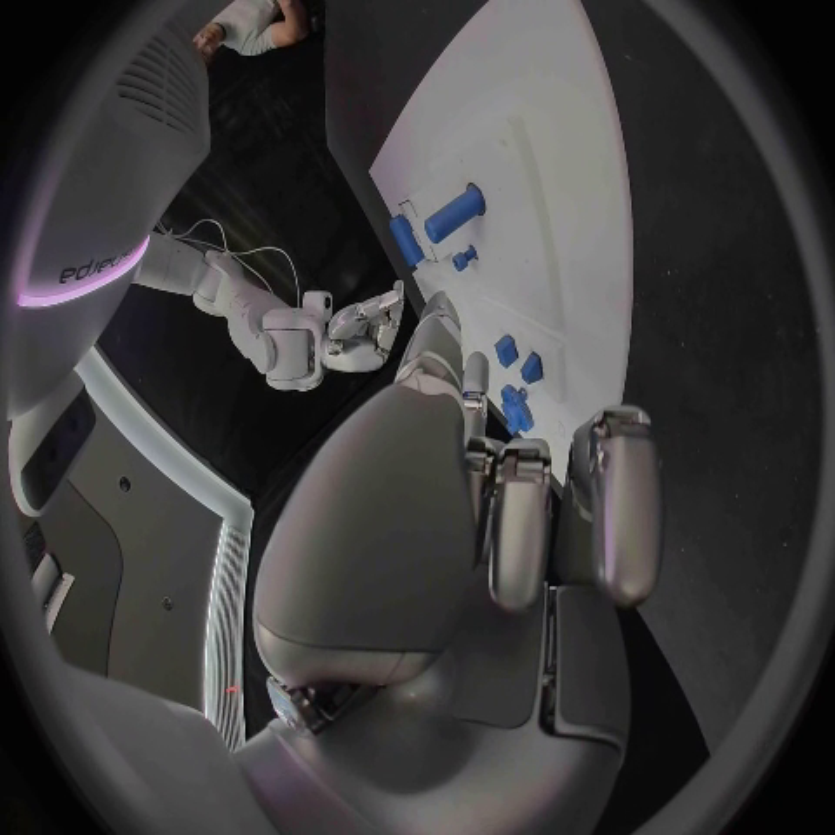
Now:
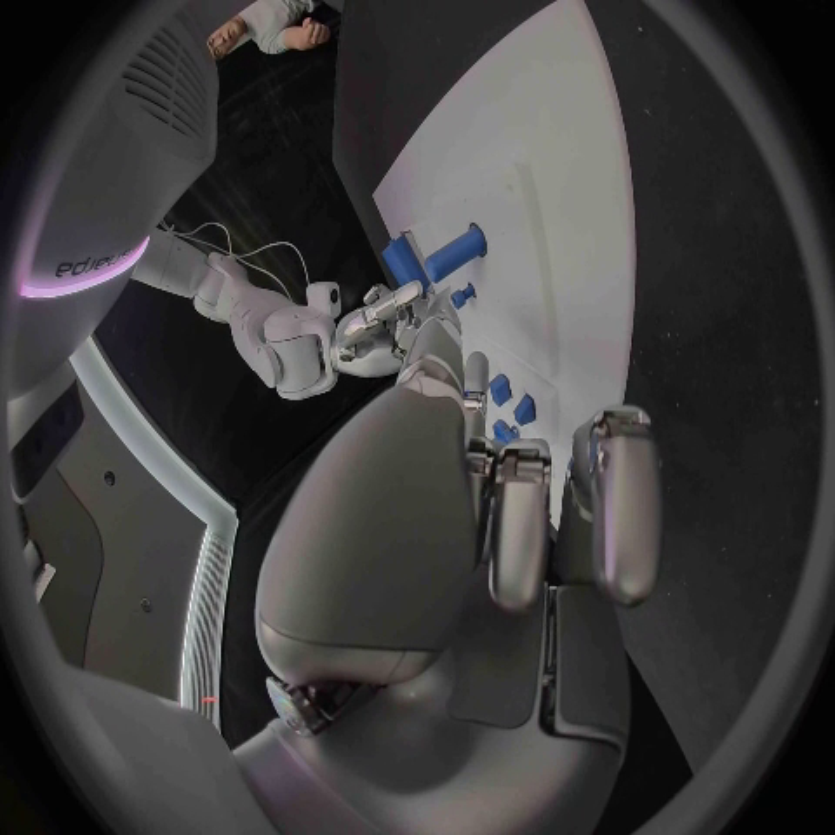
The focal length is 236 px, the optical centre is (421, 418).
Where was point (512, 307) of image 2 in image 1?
[513, 263]
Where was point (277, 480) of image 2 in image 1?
[290, 468]
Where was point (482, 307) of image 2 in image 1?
[484, 267]
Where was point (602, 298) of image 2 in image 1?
[601, 243]
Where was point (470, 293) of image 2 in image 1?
[472, 255]
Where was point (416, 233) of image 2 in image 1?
[415, 202]
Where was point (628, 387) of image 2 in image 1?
[634, 332]
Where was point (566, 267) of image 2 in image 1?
[563, 216]
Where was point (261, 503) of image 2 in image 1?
[276, 491]
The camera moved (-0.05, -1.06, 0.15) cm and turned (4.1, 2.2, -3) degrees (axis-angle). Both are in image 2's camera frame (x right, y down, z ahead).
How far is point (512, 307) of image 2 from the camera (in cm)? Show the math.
In image 1: (513, 263)
Lens distortion: too large to triangulate
Estimated depth ≈ 15.1 cm
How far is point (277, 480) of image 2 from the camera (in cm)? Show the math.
In image 1: (290, 468)
Lens distortion: too large to triangulate
Estimated depth ≈ 130.5 cm
